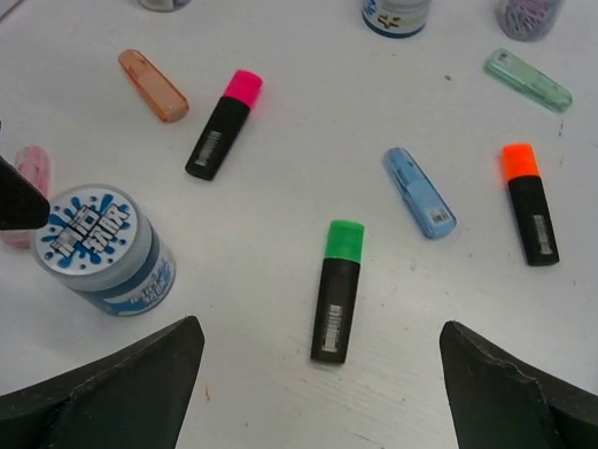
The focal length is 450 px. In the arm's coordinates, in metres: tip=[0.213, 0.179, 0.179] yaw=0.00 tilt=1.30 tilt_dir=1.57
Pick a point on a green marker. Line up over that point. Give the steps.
Green marker: at (342, 261)
Where the gripper would land: (322, 407)
Offset right in the picture ≈ 0.012 m
Offset up in the picture ≈ 0.099 m
Picture right, in the arm's axes = (cos(yaw), sin(yaw)) = (cos(0.00), sin(0.00)) = (1.000, 0.000)
Picture up, in the arm's axes = (-sin(yaw), cos(yaw)) = (0.000, 1.000)
Move = offset right × picture right + offset up × picture up = 0.012 × (1.000, 0.000) + 0.099 × (0.000, 1.000) = (0.012, 0.099) m
Target = tip + move = (0.213, 0.179) + (0.012, 0.099) = (0.225, 0.278) m
Distance to move = √(0.012² + 0.099²) = 0.100 m
Lined up to begin with (within 0.02 m)? 0.100 ≥ 0.02, so no
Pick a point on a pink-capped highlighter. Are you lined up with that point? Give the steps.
Pink-capped highlighter: at (31, 160)
Where the gripper would land: (322, 407)
Offset right in the picture ≈ -0.230 m
Offset up in the picture ≈ 0.178 m
Picture right, in the arm's axes = (cos(yaw), sin(yaw)) = (cos(0.00), sin(0.00)) = (1.000, 0.000)
Picture up, in the arm's axes = (-sin(yaw), cos(yaw)) = (0.000, 1.000)
Move = offset right × picture right + offset up × picture up = -0.230 × (1.000, 0.000) + 0.178 × (0.000, 1.000) = (-0.230, 0.178) m
Target = tip + move = (0.213, 0.179) + (-0.230, 0.178) = (-0.017, 0.357) m
Distance to move = √((-0.230)² + 0.178²) = 0.291 m
Lined up (within 0.02 m)? 0.291 ≥ 0.02, so no
